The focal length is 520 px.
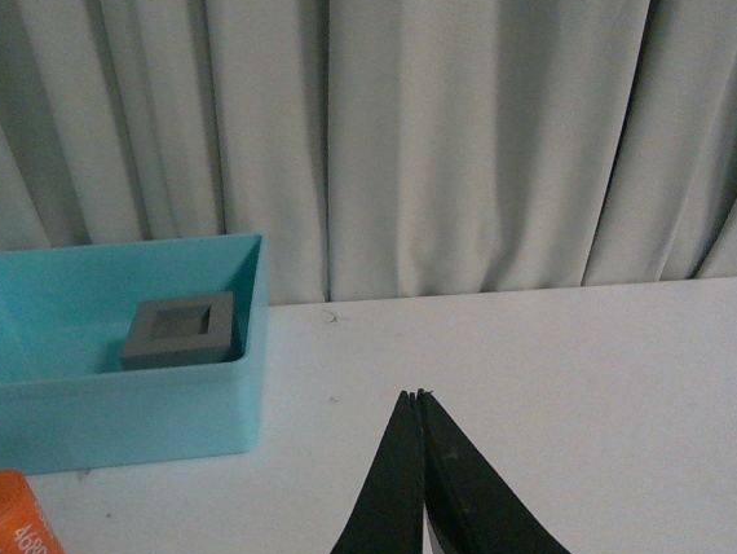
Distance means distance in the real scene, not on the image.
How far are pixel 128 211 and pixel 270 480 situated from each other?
0.333 metres

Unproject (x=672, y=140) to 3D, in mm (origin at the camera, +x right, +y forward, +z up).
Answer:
(318, 545, 142)

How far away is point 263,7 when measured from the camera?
463 mm

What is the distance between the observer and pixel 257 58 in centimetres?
48.4

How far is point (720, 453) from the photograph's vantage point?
429mm

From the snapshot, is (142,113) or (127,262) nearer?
(142,113)

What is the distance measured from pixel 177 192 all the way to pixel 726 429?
56.6cm

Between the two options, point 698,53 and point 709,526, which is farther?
point 698,53

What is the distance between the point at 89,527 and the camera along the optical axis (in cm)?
37.1

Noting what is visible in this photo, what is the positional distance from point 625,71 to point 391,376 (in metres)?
0.373

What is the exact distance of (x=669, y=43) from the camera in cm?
49.6

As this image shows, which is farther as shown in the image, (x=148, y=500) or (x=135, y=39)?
(x=135, y=39)

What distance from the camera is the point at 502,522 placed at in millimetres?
66

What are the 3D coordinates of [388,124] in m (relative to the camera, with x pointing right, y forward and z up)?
(0.020, 0.521, 0.153)

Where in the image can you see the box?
(107, 398)

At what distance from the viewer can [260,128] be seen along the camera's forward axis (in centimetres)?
51.9

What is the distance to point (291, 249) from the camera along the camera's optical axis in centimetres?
59.7
